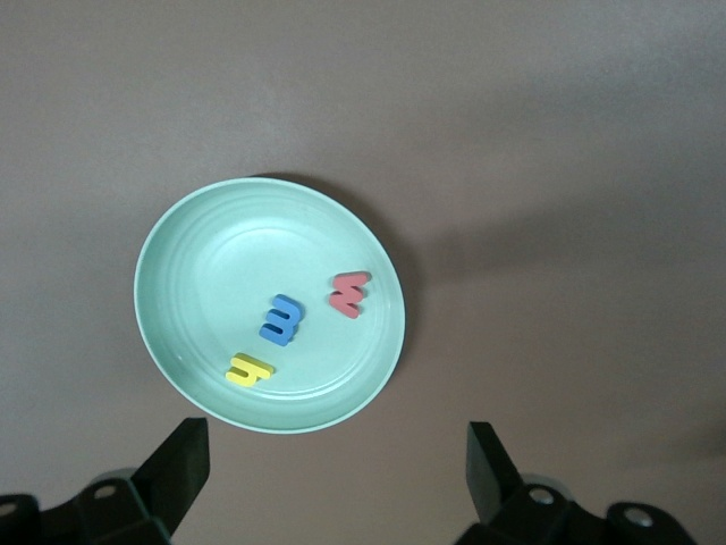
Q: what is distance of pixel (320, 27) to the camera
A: ~11.0 in
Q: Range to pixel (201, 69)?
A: ~11.5 in
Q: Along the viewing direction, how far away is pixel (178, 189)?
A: ~12.6 in
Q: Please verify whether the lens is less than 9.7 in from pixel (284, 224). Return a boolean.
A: false
